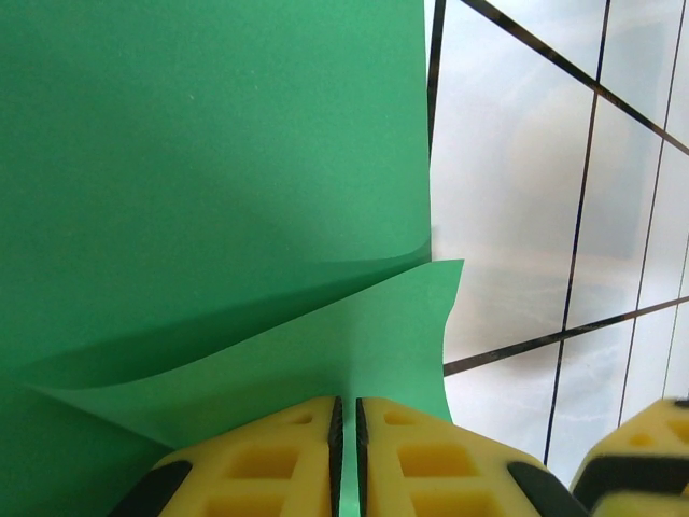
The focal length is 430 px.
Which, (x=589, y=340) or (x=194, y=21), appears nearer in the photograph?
(x=194, y=21)

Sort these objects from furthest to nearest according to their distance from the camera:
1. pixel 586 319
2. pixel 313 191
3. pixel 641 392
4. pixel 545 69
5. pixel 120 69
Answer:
1. pixel 641 392
2. pixel 586 319
3. pixel 545 69
4. pixel 313 191
5. pixel 120 69

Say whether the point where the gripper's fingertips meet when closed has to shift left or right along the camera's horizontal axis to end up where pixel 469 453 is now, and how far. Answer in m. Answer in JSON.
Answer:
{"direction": "right", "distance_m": 0.019}

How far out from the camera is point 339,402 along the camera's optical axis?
86 millimetres

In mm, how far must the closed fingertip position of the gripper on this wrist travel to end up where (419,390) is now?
27

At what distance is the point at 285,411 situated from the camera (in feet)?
0.265

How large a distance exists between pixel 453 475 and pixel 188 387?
4.6 cm

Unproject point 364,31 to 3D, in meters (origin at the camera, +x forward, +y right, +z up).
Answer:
(0.088, 0.005, 0.048)

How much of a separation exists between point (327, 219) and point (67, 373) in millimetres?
52

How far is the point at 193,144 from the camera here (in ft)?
0.224

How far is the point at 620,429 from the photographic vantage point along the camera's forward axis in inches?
4.08

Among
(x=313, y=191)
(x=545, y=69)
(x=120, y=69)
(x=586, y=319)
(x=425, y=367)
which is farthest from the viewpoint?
(x=586, y=319)

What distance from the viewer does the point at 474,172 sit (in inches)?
4.71

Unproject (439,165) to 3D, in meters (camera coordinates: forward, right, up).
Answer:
(0.109, 0.025, 0.025)

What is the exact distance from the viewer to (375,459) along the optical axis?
64 millimetres

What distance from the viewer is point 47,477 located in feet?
0.201

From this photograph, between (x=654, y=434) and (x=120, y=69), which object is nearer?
(x=120, y=69)

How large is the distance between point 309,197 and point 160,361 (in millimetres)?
40

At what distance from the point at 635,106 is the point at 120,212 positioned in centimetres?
22.6

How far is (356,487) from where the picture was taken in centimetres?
10.2

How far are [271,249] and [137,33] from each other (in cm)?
4.0

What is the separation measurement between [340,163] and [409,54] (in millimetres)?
32

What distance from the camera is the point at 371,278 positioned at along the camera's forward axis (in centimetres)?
9.8

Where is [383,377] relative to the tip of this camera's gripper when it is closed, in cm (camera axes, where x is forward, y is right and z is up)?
(1.0, 0.9, 0.6)

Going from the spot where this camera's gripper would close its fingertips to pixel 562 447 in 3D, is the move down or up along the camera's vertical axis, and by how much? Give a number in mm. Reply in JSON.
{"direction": "down", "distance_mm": 51}

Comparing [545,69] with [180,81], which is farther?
[545,69]

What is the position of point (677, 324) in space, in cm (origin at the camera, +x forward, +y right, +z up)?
(31.5, 25.1, -4.8)
